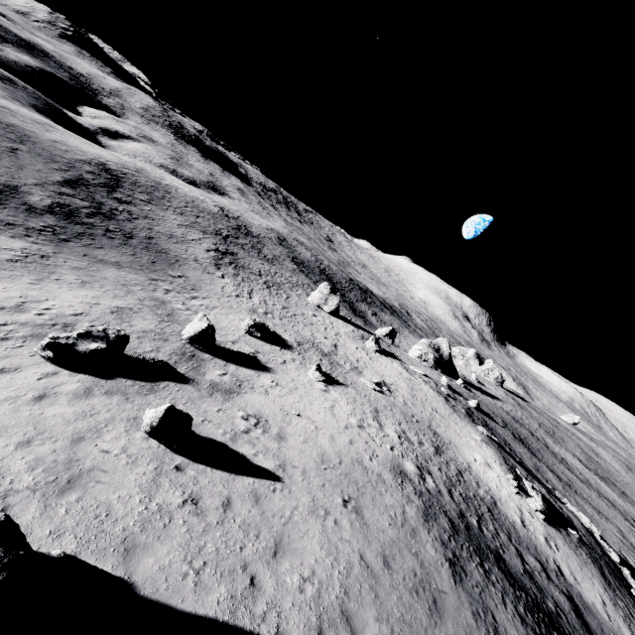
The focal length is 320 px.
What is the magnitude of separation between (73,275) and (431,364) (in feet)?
193

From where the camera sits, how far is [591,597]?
733 inches

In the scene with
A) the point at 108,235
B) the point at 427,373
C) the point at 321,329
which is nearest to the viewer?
the point at 108,235

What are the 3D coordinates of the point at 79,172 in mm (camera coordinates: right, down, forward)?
(-31902, -19514, 42625)

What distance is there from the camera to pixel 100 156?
5428cm

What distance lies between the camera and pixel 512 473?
91.4ft

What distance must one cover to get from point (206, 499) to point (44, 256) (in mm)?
24304

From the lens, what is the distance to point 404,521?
1356cm

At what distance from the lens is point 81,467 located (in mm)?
8883

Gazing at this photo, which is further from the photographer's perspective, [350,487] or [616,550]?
[616,550]

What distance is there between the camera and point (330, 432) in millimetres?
18328

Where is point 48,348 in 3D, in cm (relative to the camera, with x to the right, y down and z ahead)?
(-1088, 126, 1282)

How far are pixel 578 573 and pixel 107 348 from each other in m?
30.3

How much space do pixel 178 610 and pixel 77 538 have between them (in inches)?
108

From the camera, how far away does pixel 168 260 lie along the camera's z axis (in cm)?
3856

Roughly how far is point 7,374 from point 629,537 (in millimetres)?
66746

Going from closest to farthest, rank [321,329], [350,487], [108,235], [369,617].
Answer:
[369,617] → [350,487] → [108,235] → [321,329]

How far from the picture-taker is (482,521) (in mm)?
18156

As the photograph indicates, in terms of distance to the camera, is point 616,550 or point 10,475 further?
point 616,550

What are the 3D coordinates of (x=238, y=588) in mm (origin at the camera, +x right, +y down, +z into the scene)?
(-1903, 6547, 7660)

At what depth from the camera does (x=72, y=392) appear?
467 inches

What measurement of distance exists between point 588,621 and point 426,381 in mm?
29717

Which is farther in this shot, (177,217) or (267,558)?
(177,217)
